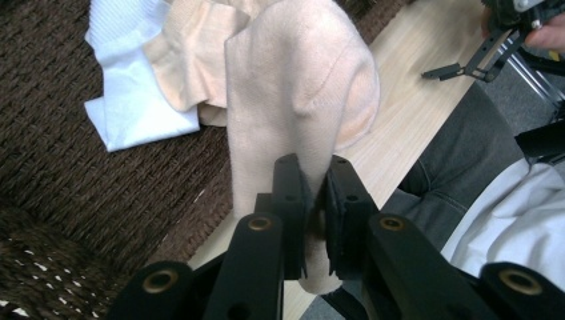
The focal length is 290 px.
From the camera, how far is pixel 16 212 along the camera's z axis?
0.230 metres

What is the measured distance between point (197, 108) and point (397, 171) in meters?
0.235

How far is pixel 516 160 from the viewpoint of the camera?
477 mm

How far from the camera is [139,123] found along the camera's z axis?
25.6 centimetres

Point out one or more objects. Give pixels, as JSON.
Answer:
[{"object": "beige sock", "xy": [293, 100]}]

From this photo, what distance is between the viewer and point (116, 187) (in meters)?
0.264

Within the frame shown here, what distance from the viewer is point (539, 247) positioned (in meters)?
0.386

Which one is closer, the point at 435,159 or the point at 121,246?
the point at 121,246

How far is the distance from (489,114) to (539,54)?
4.039 ft

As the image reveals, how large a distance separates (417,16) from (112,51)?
0.337 meters

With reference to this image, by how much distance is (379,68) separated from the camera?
0.337 metres

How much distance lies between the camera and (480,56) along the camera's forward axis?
12.01 inches

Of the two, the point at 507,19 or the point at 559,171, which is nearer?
the point at 507,19

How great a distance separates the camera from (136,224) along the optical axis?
0.266 meters

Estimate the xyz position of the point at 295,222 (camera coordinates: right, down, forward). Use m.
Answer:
(0.003, 0.016, 0.077)

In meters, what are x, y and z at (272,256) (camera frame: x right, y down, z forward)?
(-0.002, 0.020, 0.059)

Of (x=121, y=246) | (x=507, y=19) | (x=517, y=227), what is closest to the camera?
(x=121, y=246)

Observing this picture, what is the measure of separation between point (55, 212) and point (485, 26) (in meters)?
0.466
